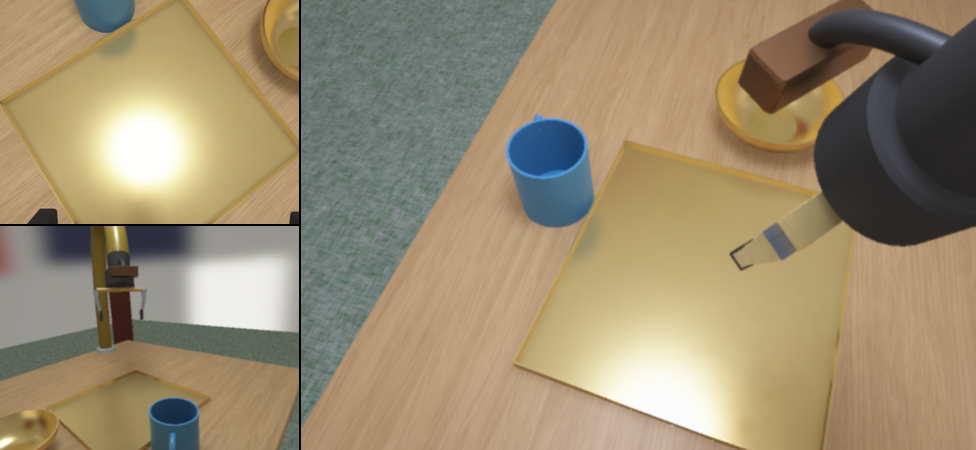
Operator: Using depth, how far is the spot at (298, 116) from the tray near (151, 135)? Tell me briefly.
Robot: Best guess: 8.6 inches.
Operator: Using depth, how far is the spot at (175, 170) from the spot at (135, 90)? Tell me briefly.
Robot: Best guess: 4.9 inches.
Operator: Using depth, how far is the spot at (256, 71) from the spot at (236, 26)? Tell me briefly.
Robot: Best guess: 3.1 inches.
